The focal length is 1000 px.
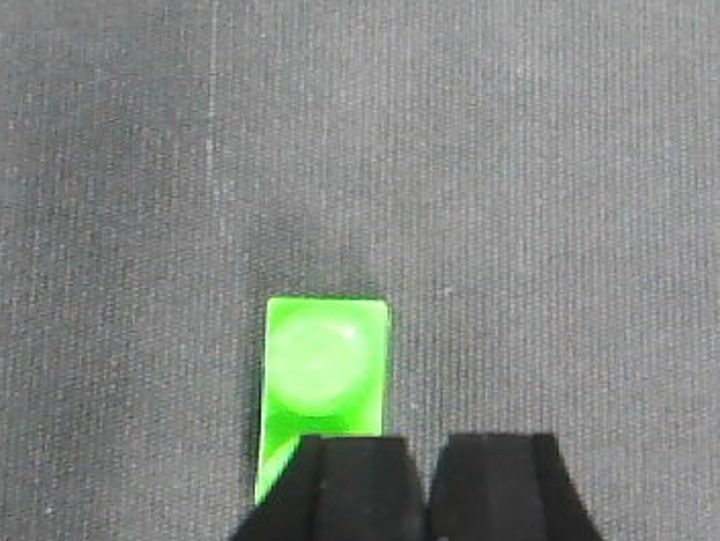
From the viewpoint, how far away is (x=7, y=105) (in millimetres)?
305

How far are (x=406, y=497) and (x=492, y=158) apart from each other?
0.679 ft

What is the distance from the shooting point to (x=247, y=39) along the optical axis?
303 mm

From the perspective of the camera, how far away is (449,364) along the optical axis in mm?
293

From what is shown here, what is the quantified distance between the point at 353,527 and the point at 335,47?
0.225m

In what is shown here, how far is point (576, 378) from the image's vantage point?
0.291 m

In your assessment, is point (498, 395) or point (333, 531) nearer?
point (333, 531)

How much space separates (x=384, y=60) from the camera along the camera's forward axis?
0.300 metres

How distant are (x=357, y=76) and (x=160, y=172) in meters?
0.065

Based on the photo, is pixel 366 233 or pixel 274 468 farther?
pixel 366 233

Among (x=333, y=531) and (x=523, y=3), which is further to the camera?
(x=523, y=3)

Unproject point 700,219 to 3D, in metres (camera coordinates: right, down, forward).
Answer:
(0.100, -0.015, 0.292)

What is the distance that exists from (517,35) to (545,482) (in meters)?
0.221

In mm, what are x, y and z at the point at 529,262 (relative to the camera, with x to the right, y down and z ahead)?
(50, -2, 294)

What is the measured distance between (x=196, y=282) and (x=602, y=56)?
0.138 metres

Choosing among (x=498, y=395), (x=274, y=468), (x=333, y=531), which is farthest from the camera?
(x=498, y=395)

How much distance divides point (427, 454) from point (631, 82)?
125 millimetres

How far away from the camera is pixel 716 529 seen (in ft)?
0.937

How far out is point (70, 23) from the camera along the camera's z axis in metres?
0.306

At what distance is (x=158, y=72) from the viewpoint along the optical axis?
30.3cm

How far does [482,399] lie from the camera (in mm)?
292

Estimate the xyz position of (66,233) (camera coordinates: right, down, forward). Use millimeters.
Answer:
(-86, -11, 301)

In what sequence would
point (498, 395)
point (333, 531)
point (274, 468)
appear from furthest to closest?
point (498, 395)
point (274, 468)
point (333, 531)
